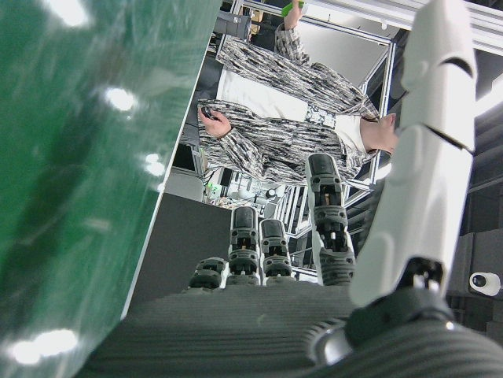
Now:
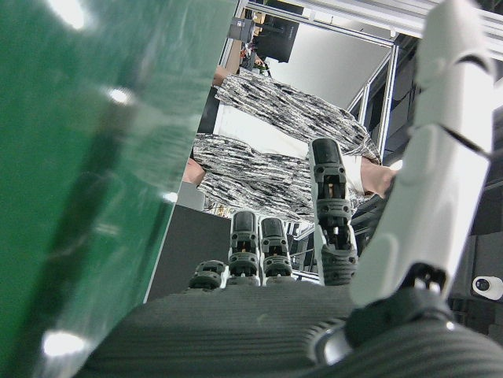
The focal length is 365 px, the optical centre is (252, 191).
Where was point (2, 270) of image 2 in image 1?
out of view
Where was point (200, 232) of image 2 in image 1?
[194, 222]
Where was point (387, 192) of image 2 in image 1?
moved
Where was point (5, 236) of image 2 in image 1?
out of view
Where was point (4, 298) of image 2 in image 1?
out of view
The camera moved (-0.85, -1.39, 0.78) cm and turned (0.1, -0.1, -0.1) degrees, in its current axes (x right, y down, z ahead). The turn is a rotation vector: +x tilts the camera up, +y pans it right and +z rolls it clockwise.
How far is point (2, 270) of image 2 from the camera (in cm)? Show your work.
In image 1: out of view, so can't triangulate
Depth by eye ≈ 6.2 cm
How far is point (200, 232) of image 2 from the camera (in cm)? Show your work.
In image 1: (194, 222)
Lens distortion: small
Without the rotation = (194, 222) rotated by (-0.1, 0.1, 0.1) degrees = (195, 223)
Disparity in y = 223 - 232 = -9 px, too small to triangulate
Depth by eye ≈ 53.8 cm
